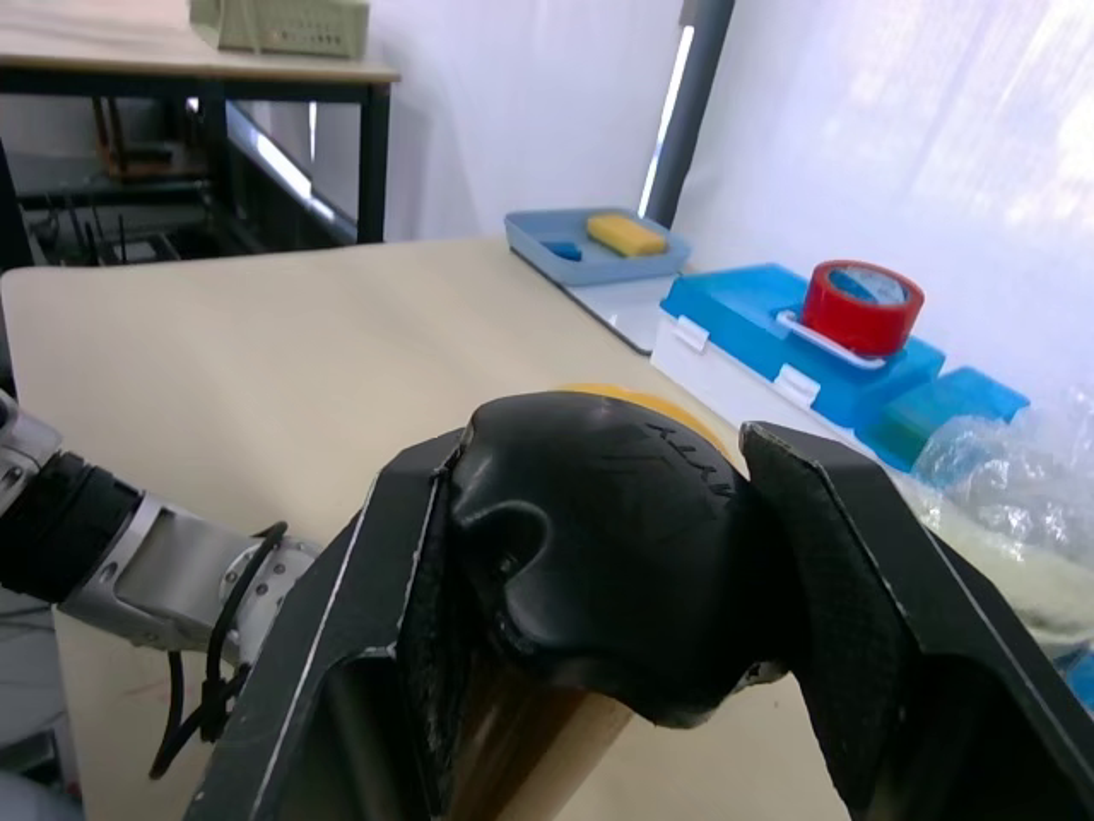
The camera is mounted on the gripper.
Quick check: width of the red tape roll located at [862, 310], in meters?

0.089 meters

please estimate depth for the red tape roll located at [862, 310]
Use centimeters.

55.8 centimeters

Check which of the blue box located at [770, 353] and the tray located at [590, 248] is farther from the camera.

The tray

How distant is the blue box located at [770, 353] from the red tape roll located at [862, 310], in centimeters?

8.3 centimeters

